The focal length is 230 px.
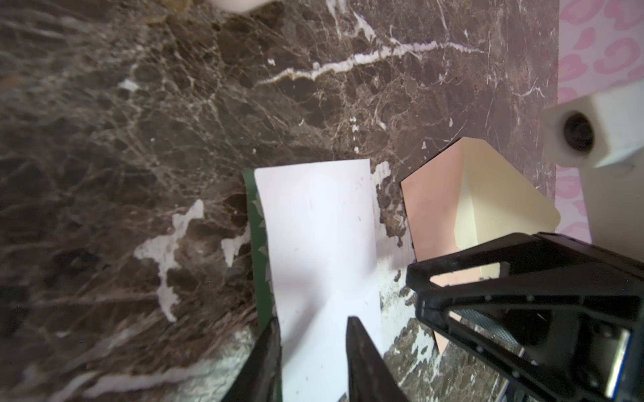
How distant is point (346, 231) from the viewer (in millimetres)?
130

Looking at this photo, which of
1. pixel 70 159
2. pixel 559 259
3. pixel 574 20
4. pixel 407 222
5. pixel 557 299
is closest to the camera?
pixel 70 159

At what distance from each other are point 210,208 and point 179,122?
0.032 meters

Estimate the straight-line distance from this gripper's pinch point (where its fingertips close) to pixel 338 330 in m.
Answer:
0.042

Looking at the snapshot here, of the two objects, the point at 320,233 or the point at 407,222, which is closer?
the point at 320,233

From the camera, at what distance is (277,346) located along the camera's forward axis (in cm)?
8.2

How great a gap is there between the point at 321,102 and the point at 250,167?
0.053 metres

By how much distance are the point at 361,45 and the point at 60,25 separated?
0.134 metres

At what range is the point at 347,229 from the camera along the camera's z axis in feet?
0.429

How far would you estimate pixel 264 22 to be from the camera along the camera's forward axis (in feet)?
0.338

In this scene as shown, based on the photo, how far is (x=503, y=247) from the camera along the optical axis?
0.447 feet

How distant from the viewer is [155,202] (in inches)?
3.22

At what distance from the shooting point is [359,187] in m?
0.138

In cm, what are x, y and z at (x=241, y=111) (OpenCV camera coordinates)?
(-3.1, -3.6, 9.8)

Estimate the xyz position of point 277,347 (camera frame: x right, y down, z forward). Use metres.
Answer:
(-0.013, 0.050, 0.082)

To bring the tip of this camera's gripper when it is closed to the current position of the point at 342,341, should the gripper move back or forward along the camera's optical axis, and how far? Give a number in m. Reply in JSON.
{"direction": "forward", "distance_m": 0.038}

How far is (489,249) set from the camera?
138mm

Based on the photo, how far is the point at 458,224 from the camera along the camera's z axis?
0.734ft

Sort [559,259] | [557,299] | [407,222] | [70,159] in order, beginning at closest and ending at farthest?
1. [70,159]
2. [557,299]
3. [559,259]
4. [407,222]

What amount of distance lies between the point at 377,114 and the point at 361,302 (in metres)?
0.115

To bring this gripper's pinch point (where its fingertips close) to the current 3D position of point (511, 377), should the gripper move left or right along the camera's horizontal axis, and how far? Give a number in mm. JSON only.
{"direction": "right", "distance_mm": 97}

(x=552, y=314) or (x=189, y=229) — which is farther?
(x=552, y=314)

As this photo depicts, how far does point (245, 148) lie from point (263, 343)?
72 mm

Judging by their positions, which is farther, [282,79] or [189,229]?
[282,79]

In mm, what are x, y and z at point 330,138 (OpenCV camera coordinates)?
(9, -33, 128)

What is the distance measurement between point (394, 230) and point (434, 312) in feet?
0.189

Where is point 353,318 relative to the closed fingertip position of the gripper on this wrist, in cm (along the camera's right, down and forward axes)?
(1.7, -0.8, -0.6)
